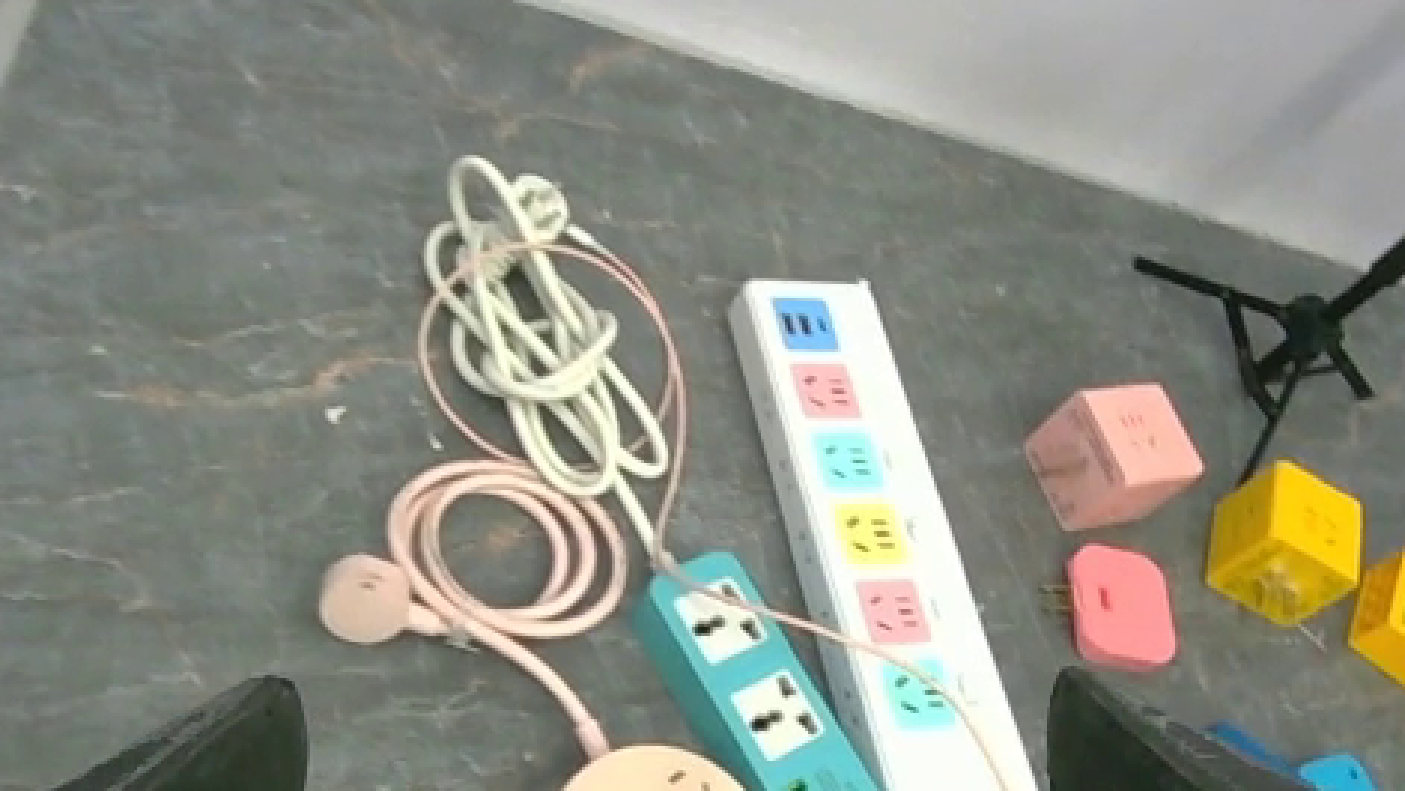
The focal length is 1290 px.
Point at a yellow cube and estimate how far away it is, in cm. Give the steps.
Pixel: (1287, 523)
Endpoints: (1219, 510), (1355, 578)
Apparent span = √((1355 - 1219)² + (578 - 510)²) = 152 px
True span ≈ 7.9 cm
Distance from the camera = focal length × true span / apparent span = 1290 × 7.9 / 152 = 67.0 cm
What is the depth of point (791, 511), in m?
0.641
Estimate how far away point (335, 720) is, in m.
0.529
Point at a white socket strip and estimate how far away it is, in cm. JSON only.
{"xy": [875, 553], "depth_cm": 62.8}
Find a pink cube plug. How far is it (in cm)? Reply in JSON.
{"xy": [1120, 586], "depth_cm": 69.3}
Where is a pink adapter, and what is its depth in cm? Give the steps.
Pixel: (1111, 449)
Endpoints: (1042, 488), (1178, 420)
Apparent span = √((1178 - 1042)² + (488 - 420)²) = 152 px
True span ≈ 8.0 cm
Distance from the camera = focal length × true span / apparent span = 1290 × 8.0 / 152 = 67.9 cm
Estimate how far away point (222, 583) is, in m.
0.541
